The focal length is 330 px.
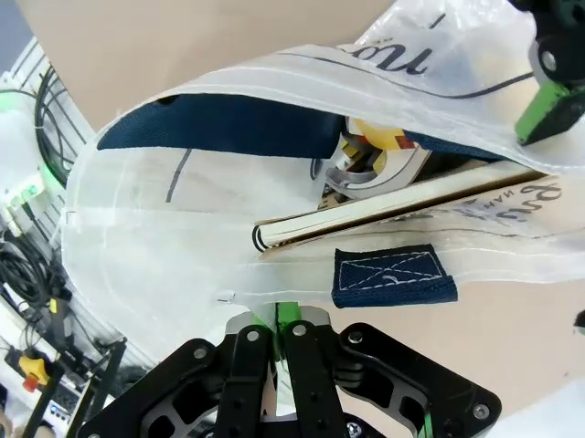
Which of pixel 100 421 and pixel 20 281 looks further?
pixel 20 281

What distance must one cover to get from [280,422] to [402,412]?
0.128ft

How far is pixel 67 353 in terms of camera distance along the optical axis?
61.5cm

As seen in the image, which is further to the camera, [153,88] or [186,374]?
[153,88]

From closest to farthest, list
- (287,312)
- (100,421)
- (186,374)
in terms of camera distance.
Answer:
1. (100,421)
2. (186,374)
3. (287,312)

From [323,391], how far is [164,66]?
1.024 ft

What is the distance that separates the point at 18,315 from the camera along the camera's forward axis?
539 millimetres

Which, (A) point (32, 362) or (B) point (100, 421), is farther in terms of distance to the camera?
(A) point (32, 362)

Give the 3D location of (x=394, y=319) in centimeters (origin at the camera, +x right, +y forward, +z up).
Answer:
(13.2, 40.5, -12.3)

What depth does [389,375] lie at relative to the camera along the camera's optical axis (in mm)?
87

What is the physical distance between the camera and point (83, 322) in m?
0.61

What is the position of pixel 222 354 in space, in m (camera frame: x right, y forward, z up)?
(-0.023, 0.103, -0.043)

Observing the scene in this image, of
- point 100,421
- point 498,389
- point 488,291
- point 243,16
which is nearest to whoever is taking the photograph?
point 100,421

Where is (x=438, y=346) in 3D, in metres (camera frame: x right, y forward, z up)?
(0.213, 0.431, -0.177)

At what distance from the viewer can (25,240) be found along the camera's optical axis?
1.706ft

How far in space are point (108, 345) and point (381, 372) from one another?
2.458 feet

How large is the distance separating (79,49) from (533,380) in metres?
0.91

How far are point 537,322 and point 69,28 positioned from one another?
0.75 m

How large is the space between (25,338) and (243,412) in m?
0.81

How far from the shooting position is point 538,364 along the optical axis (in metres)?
0.46

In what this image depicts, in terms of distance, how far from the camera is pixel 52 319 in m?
0.56

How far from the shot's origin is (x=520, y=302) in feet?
1.28

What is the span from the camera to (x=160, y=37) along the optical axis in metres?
0.27
